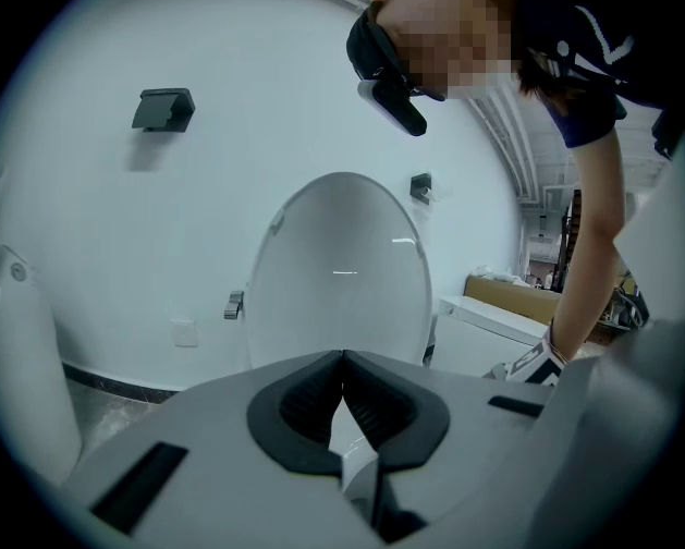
Operator: depth of the raised lid located at (339, 267)
I need it in cm. Return JSON.
Robot: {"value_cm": 27.1}
Operator: Identify the one closer to the camera: the point at (463, 248) or the point at (285, 223). Return JSON.
Robot: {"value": "point at (285, 223)"}
Operator: What's the distance from my viewpoint to the point at (196, 308)? I need it in cm. Return JSON.
Robot: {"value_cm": 41.4}
Operator: Give the depth of the point at (423, 279) relative to the camera. I need it in cm. Return JSON.
Robot: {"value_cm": 33.5}
